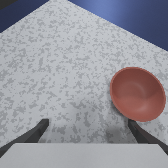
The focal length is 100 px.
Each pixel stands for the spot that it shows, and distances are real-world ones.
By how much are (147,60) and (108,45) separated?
81 mm

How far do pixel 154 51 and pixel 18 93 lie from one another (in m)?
0.256

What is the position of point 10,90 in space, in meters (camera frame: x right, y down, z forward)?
(-0.112, 0.010, 0.157)

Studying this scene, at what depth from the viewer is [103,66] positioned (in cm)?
17.0

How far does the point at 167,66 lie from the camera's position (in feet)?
0.548

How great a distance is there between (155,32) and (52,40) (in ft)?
0.733

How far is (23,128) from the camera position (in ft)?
0.449

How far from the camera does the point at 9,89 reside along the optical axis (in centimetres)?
15.8

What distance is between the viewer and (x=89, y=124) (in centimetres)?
13.6

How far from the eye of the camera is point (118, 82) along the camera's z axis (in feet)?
0.486

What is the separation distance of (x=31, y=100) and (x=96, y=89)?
10.0 centimetres

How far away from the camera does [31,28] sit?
20.4 cm

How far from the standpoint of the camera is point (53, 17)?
0.216 m

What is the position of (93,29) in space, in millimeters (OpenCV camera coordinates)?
(21, -116, 203)

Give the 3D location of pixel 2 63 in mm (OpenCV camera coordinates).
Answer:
(-138, -35, 175)

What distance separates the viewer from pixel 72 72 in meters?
0.166

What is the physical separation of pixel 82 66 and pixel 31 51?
0.322 feet
